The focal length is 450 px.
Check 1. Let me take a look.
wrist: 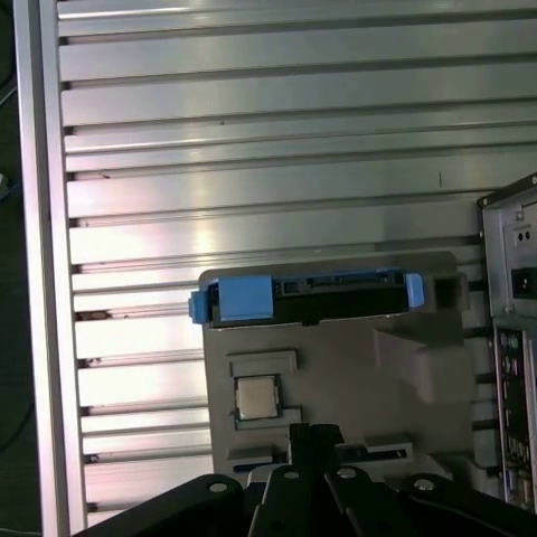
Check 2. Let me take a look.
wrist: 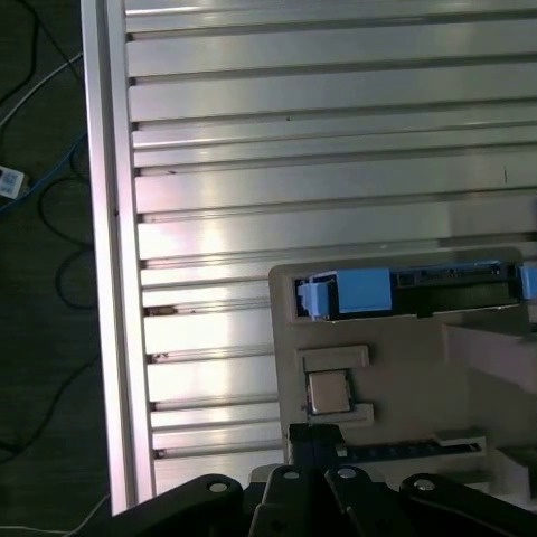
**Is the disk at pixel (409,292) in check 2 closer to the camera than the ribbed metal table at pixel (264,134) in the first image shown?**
yep

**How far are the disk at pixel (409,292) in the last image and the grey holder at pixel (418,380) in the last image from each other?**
174 millimetres

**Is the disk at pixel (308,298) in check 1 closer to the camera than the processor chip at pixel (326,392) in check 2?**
yep

